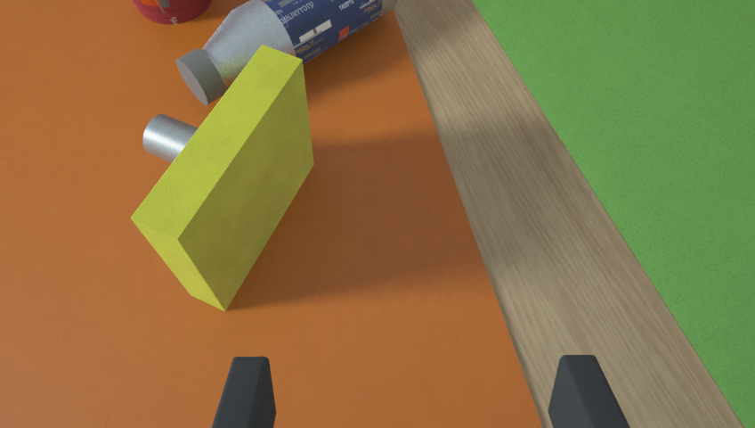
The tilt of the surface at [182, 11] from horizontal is 82 deg.
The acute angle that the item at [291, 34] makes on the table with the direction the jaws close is 42 deg.
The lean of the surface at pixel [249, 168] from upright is 0 deg.
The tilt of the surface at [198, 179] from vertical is 90 deg.
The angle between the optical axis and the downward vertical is 28 deg.
